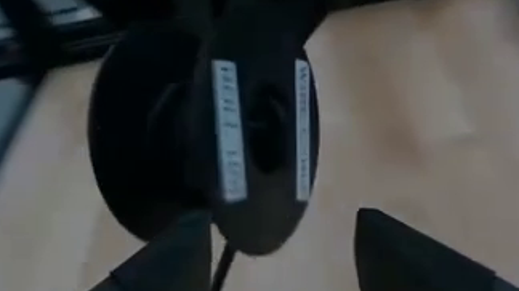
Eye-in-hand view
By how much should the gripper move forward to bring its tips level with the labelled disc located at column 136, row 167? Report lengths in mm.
24 mm

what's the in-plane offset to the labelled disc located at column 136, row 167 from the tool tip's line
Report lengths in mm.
left by 35 mm, up by 5 mm

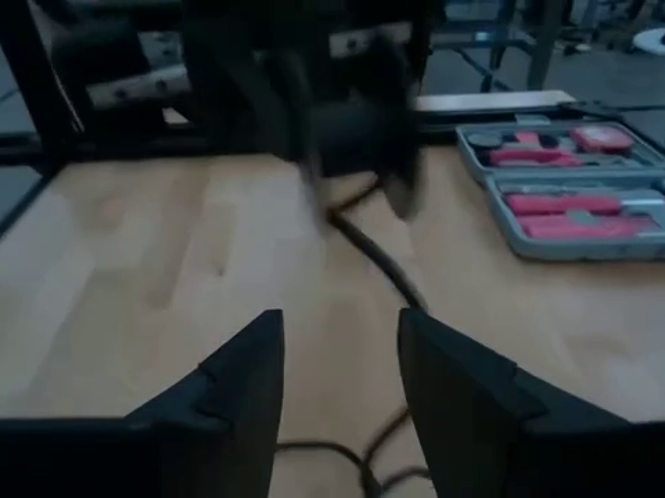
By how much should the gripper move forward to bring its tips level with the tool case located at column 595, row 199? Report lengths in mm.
327 mm

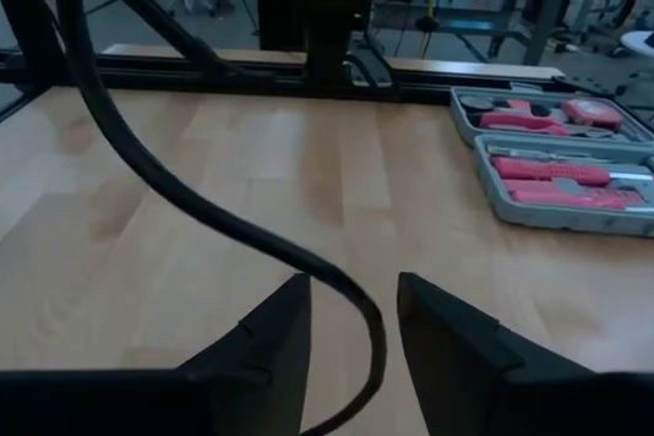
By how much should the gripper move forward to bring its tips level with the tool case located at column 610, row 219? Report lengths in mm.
202 mm

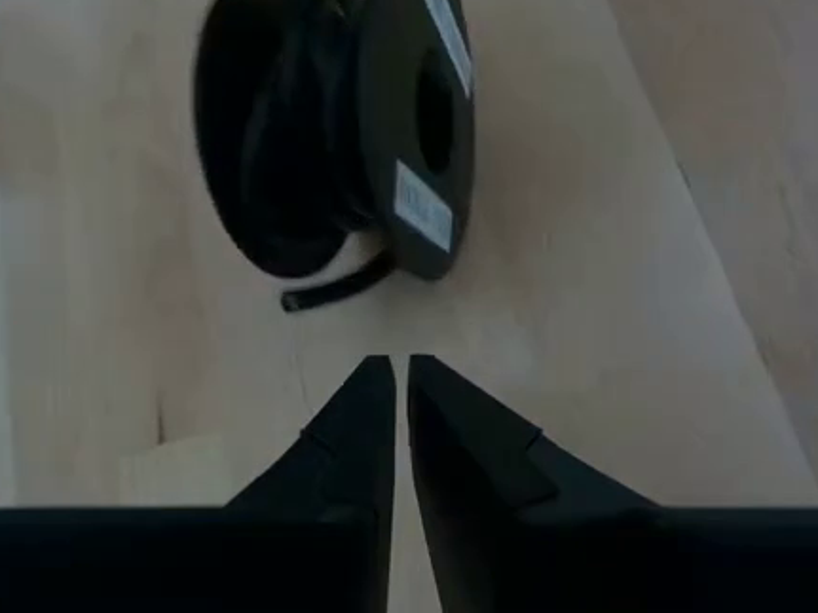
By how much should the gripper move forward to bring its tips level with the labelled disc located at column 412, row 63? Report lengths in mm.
21 mm

